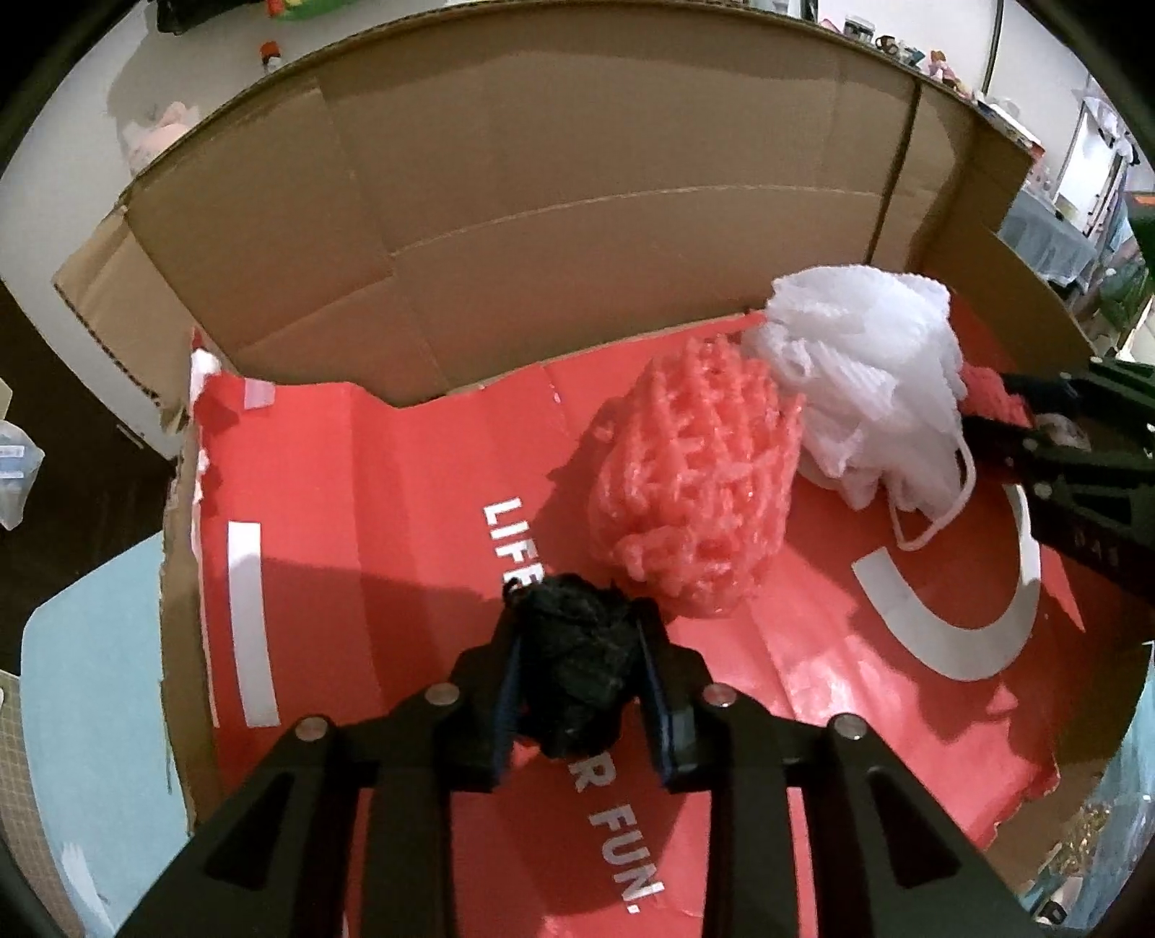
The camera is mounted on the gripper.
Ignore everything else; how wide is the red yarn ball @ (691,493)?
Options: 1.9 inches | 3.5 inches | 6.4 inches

1.9 inches

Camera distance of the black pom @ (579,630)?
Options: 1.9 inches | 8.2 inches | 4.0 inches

4.0 inches

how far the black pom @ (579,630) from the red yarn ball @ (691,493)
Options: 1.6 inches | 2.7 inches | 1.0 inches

1.6 inches

